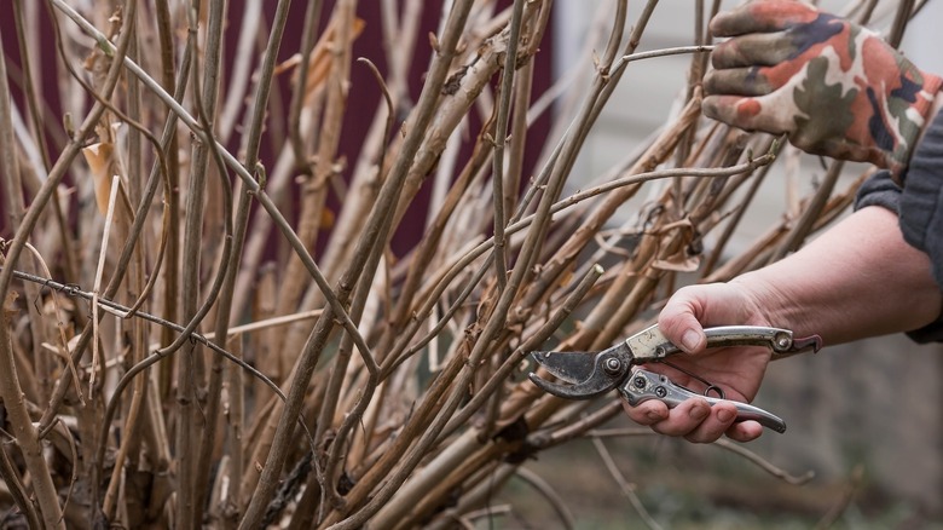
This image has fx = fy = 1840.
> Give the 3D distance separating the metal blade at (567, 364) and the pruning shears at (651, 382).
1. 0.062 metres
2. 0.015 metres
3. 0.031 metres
1
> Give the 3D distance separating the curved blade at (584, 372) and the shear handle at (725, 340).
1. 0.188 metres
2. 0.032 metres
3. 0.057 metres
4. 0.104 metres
4
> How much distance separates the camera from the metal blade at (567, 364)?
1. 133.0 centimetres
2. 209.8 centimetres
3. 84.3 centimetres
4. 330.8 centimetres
1
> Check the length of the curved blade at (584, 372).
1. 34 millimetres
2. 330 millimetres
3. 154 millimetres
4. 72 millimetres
4
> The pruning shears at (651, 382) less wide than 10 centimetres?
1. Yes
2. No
1
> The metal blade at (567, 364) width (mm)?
21 millimetres
